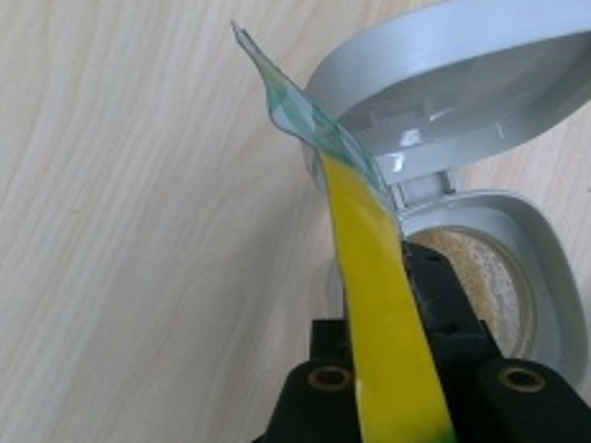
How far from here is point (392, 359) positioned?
7.2 centimetres

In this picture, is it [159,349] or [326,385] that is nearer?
[326,385]

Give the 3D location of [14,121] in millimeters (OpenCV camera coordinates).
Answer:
(-134, -47, 280)

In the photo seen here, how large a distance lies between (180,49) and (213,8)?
0.089 feet

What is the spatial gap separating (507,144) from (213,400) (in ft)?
0.578

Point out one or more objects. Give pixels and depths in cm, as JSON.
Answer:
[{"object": "grey container", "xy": [515, 293], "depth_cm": 18.4}]

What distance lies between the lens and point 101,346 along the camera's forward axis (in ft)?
0.866

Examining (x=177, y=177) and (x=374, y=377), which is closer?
(x=374, y=377)

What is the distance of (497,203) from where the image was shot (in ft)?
0.569

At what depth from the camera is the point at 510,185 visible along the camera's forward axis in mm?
277

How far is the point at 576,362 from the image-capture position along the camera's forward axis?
165 mm

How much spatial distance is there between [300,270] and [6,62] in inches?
6.84

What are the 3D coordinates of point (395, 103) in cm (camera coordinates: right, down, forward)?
(2.6, -3.0, 14.4)

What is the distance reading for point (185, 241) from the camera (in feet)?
0.891

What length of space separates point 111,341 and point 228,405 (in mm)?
62

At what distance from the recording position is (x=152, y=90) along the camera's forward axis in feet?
0.927

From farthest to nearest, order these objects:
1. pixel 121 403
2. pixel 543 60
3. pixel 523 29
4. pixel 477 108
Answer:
pixel 121 403 > pixel 477 108 > pixel 543 60 > pixel 523 29

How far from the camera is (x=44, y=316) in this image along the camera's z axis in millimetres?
266
